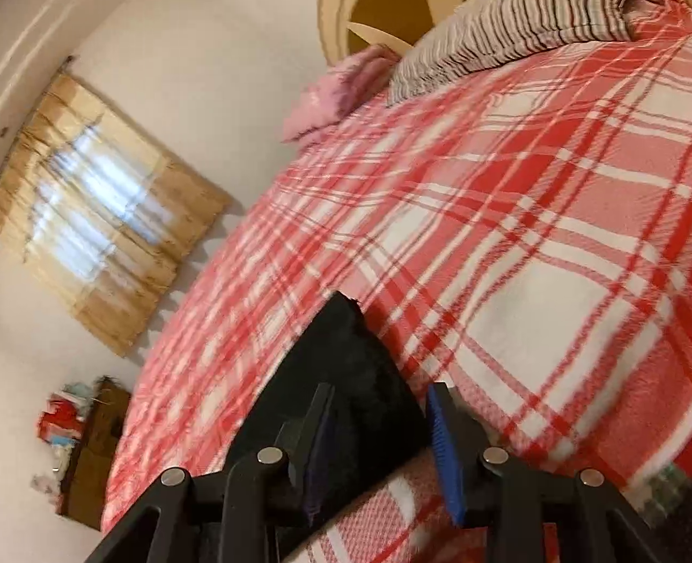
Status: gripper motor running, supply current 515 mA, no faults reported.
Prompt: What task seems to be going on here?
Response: Probably picking up or folding a dark cloth

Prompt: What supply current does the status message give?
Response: 515 mA

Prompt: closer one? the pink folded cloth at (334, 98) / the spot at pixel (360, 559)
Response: the spot at pixel (360, 559)

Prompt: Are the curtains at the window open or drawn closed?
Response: The curtains are drawn closed, with light showing through them.

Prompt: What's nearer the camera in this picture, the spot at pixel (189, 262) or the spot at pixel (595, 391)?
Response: the spot at pixel (595, 391)

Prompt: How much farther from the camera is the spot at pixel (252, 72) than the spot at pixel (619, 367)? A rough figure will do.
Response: 190 centimetres

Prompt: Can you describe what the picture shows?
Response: A black gripper is over a bed with a red and white plaid cover, with a dark cloth on it, pillows at the top and a curtained window in the background.

